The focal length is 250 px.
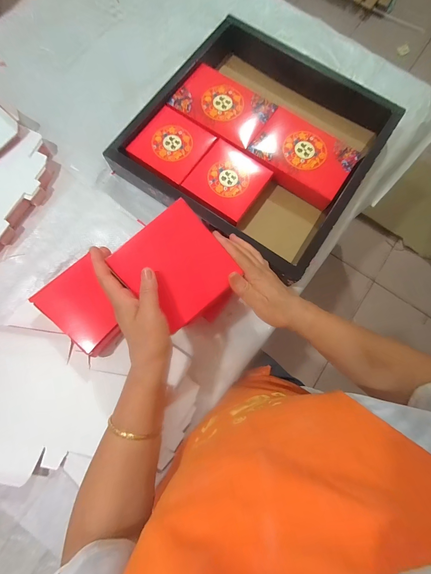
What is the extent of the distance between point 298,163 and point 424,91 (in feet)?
1.269

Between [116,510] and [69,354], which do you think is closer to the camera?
[116,510]

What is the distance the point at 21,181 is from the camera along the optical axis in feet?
1.570

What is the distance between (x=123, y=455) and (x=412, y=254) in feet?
4.522

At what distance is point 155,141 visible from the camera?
491mm

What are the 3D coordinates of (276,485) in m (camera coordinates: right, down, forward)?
(0.042, 0.137, 0.176)

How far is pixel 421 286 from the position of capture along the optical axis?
1181 mm

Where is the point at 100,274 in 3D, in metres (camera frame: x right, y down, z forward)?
(-0.138, -0.015, 0.306)

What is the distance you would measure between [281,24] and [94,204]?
1.979ft

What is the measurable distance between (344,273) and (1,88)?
1.246 metres

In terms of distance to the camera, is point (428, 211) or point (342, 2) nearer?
point (428, 211)

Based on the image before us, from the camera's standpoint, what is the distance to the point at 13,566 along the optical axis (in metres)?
0.391

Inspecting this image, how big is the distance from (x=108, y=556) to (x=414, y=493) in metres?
0.253

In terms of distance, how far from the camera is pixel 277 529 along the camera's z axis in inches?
5.95

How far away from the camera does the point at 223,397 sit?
0.434 m

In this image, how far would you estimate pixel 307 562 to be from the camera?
13.4cm

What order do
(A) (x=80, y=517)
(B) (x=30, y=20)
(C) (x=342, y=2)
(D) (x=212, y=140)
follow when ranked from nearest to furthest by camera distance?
1. (A) (x=80, y=517)
2. (D) (x=212, y=140)
3. (B) (x=30, y=20)
4. (C) (x=342, y=2)

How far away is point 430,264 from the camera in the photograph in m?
1.154

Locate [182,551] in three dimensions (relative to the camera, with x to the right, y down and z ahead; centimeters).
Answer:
(-2.1, 16.9, 16.2)

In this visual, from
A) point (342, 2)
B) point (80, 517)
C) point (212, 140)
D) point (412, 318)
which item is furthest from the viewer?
point (342, 2)

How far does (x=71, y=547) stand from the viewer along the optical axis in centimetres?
26.2

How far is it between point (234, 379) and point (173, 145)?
0.453m
